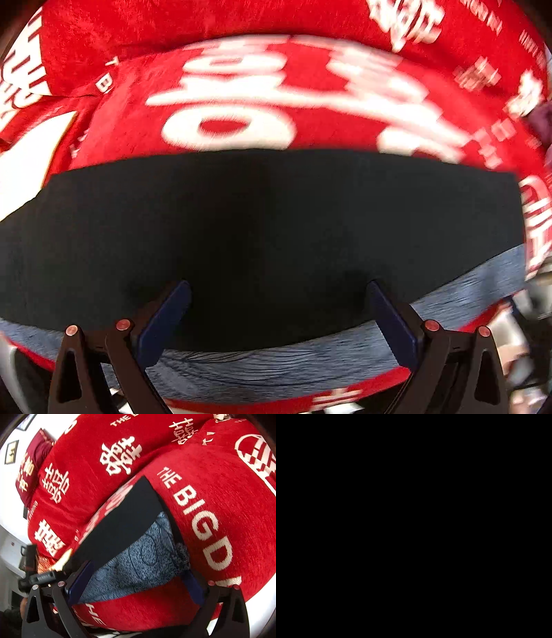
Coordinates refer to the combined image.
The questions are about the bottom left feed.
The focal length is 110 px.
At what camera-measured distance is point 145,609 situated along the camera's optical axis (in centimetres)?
12.3

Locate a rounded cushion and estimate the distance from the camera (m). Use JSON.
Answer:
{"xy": [224, 510], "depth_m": 0.093}

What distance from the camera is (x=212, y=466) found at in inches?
4.99

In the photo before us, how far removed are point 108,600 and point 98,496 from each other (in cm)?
44.3

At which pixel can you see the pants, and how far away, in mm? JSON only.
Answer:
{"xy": [124, 524], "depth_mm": 166}

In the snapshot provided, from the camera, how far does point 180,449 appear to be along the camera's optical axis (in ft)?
0.880

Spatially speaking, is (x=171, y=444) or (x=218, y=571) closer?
(x=218, y=571)

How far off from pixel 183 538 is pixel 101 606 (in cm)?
20.6

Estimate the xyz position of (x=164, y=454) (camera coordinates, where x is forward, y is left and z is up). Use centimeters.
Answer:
(33.5, -11.5, 31.2)

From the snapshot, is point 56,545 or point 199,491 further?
point 56,545

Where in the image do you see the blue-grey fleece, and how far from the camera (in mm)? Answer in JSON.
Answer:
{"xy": [141, 562], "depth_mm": 126}

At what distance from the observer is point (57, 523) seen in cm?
61.8

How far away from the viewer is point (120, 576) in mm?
145

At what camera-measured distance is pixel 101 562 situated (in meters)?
0.184

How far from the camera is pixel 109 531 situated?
0.193 meters

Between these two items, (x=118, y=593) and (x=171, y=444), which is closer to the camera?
(x=118, y=593)

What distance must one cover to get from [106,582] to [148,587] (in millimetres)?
77

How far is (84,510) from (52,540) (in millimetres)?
483

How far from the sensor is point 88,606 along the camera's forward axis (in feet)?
0.669

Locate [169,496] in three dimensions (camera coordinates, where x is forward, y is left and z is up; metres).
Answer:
(0.165, -0.057, 0.058)
